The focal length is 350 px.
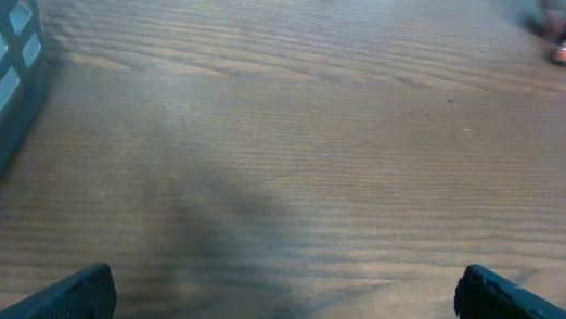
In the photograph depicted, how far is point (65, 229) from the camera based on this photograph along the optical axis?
198 millimetres

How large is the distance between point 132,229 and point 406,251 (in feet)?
0.570

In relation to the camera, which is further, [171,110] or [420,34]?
[420,34]

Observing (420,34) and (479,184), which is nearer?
(479,184)

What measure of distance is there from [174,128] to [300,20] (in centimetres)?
19.4

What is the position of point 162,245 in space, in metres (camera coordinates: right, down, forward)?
(-0.070, 0.050, 0.205)

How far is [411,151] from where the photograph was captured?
289mm

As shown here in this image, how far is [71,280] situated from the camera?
8.2 cm

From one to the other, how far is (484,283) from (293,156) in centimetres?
18.7

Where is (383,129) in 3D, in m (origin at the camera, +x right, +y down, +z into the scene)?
(0.085, -0.025, 0.297)

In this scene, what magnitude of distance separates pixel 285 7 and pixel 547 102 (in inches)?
11.65

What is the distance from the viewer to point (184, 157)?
0.795 ft

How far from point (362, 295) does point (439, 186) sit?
0.114 meters

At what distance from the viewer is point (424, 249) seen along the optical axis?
0.781ft

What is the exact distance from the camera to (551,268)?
0.248m

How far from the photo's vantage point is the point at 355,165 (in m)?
0.269

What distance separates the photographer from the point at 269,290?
0.202 meters

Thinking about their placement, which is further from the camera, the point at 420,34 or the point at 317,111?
the point at 420,34

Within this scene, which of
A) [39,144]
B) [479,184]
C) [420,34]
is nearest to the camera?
[39,144]

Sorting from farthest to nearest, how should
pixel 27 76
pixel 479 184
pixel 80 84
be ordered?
pixel 479 184, pixel 80 84, pixel 27 76

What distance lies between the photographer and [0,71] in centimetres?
17.4

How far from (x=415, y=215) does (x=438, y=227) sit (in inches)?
0.70

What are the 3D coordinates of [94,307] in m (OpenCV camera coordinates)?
(-0.047, 0.037, 0.088)
